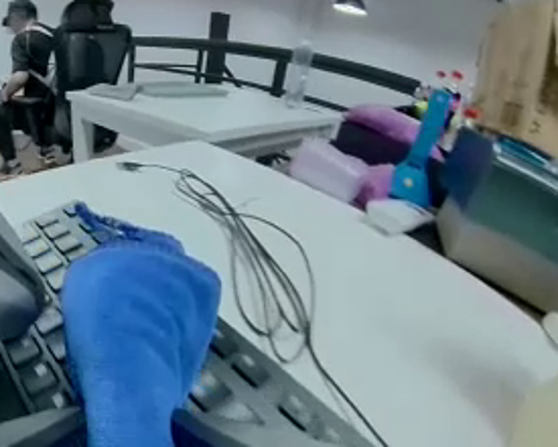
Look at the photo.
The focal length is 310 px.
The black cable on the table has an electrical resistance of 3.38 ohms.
20 centimeters — is the dark keyboard at 19,364 closer than that to the camera? Answer yes or no.
yes

Camera-wise, the surface at 161,114 or the surface at 116,336, which is closer?
The surface at 116,336, I think.

The surface at 122,155 or the surface at 212,143, which one's closer?
the surface at 122,155

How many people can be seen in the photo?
There is one person in view.

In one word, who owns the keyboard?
Unknown

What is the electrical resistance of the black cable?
The black cable's electrical resistance is 3.38 ohms.

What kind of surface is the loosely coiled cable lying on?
A white tabletop

